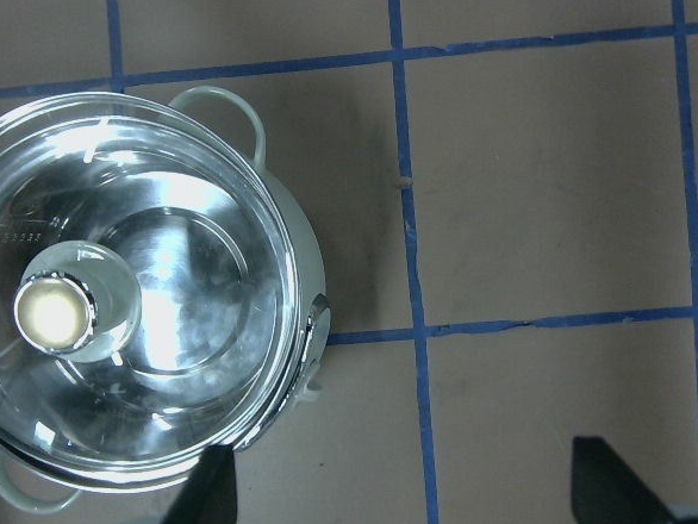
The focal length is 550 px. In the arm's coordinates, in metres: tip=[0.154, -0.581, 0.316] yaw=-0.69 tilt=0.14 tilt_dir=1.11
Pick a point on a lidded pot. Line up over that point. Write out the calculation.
Lidded pot: pixel (299, 263)
Where the gripper would land: (386, 330)
Offset right in the image ≈ -0.056 m
Offset up in the image ≈ 0.056 m
Image right, in the arm's axes = (cos(yaw), sin(yaw)) = (cos(-0.69), sin(-0.69)) = (0.771, -0.637)
Image up, in the arm's axes = (-sin(yaw), cos(yaw)) = (0.637, 0.771)
Move = offset right * image right + offset up * image up = -0.056 * (0.771, -0.637) + 0.056 * (0.637, 0.771) = (-0.008, 0.079) m
Goal = tip + move = (0.154, -0.581) + (-0.008, 0.079) = (0.146, -0.502) m
Distance to move = sqrt((-0.008)^2 + 0.079^2) = 0.079 m
Lined up before moving (within 0.02 m)? 0.079 >= 0.02, so no
